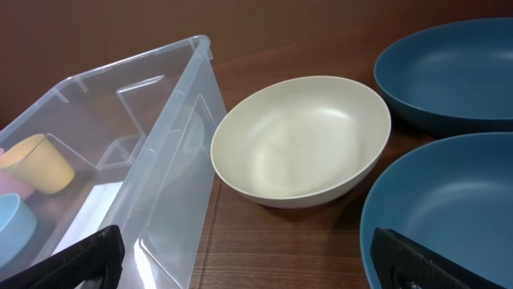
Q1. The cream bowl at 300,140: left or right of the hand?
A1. right

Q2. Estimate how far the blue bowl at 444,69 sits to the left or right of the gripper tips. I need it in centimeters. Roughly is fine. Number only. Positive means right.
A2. 25

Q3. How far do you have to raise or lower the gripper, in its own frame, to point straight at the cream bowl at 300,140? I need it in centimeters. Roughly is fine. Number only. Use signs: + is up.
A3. -7

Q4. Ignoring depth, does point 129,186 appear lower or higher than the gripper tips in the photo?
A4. Higher

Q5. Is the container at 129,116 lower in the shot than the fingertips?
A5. Nope

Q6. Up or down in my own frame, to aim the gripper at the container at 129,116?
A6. down

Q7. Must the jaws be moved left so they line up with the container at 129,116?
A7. Yep

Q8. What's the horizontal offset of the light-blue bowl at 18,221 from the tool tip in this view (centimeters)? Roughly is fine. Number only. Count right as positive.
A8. -31

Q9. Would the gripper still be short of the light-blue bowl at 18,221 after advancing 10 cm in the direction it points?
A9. Yep

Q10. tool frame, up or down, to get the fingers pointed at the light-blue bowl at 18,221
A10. down

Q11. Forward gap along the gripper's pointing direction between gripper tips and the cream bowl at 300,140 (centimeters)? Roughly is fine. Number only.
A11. 24

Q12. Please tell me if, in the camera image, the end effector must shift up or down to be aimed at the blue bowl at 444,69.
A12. up

